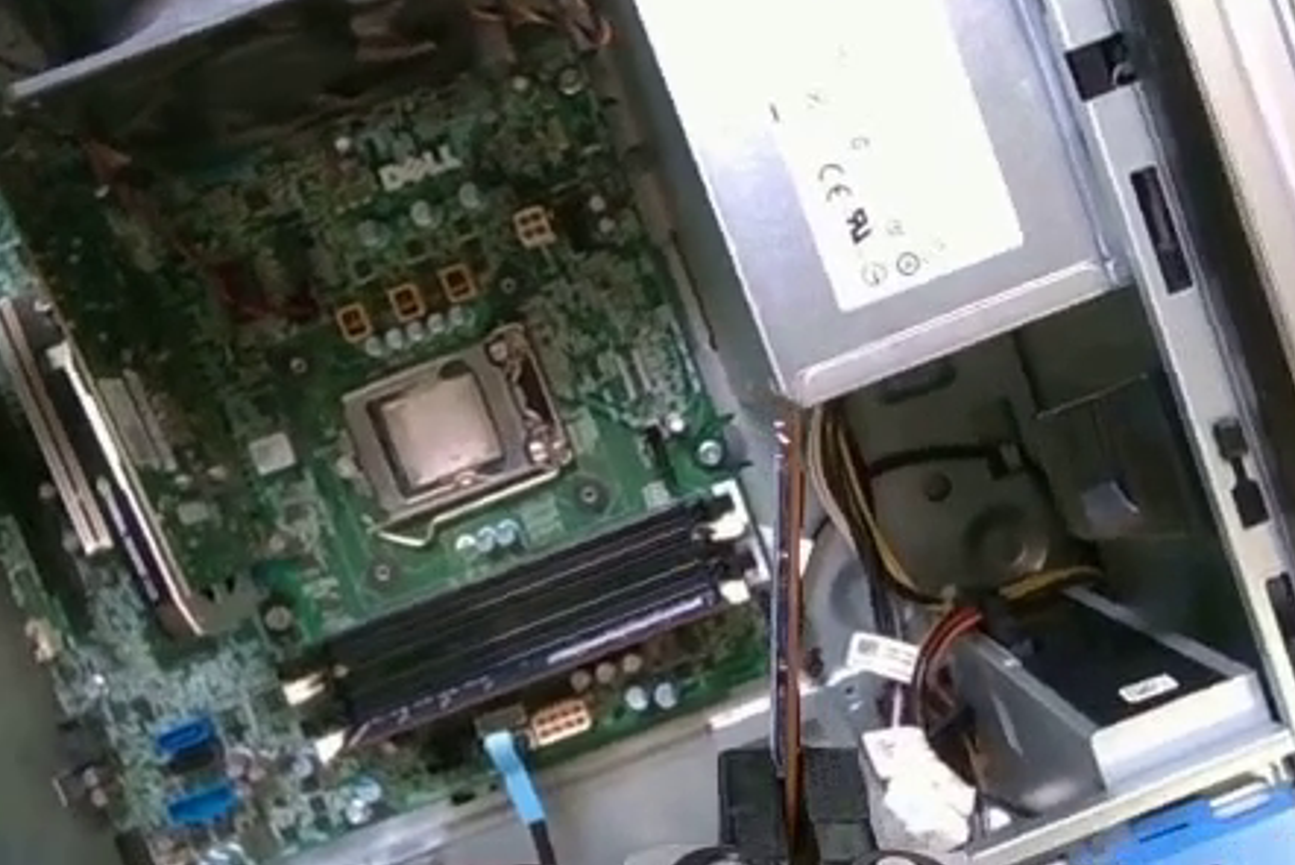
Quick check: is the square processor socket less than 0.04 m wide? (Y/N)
N
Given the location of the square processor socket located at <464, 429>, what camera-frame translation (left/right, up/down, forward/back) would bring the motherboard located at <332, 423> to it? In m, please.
Right: 0.045 m, then down: 0.002 m, then back: 0.003 m
